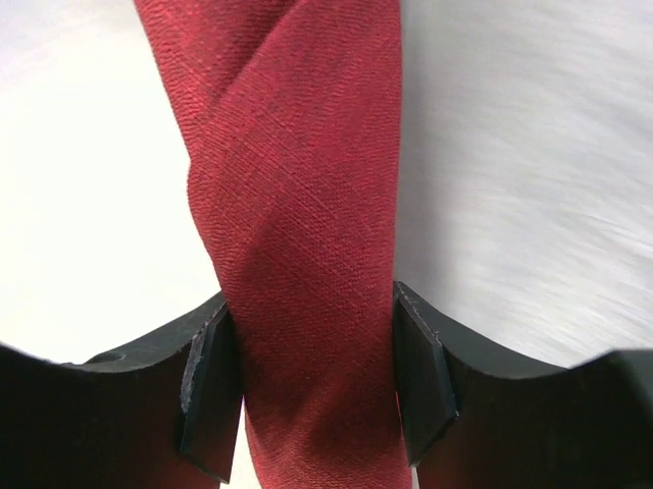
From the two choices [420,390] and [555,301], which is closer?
[420,390]

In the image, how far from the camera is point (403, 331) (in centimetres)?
11.7

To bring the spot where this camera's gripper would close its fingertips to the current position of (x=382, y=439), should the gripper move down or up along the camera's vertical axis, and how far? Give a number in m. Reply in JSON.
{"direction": "down", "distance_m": 0.038}

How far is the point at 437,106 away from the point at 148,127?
100 mm

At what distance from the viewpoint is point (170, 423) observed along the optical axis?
0.228 feet

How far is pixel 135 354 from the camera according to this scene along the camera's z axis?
77mm

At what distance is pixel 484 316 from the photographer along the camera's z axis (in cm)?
15.0

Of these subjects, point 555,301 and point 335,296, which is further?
point 555,301

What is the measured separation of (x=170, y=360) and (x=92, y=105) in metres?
0.113

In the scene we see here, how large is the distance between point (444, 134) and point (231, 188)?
2.94 inches

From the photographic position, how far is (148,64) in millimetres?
134

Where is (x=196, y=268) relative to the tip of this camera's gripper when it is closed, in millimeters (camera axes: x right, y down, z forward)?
(-49, -8, 9)

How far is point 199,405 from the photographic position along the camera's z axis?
83mm

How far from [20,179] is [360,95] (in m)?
0.140

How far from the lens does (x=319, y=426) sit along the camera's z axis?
0.355 feet

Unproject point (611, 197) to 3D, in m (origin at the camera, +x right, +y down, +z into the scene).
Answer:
(0.093, -0.015, 0.130)

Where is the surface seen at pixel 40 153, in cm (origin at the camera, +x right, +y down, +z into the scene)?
(-10.9, -3.4, 15.0)

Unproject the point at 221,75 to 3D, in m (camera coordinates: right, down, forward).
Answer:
(-0.025, -0.039, 0.092)

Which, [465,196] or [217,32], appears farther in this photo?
[465,196]

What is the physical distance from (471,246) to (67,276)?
163 millimetres

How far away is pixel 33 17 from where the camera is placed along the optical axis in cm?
13.3

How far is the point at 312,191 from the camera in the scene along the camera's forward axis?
3.70 inches

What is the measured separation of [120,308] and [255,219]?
0.109 m

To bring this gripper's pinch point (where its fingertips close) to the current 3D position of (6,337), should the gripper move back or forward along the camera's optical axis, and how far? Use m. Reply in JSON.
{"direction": "forward", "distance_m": 0.033}

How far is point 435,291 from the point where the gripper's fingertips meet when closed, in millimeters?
43

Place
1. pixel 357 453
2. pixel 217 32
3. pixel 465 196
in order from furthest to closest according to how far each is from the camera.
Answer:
1. pixel 465 196
2. pixel 357 453
3. pixel 217 32

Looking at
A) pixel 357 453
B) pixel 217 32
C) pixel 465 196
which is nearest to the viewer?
pixel 217 32
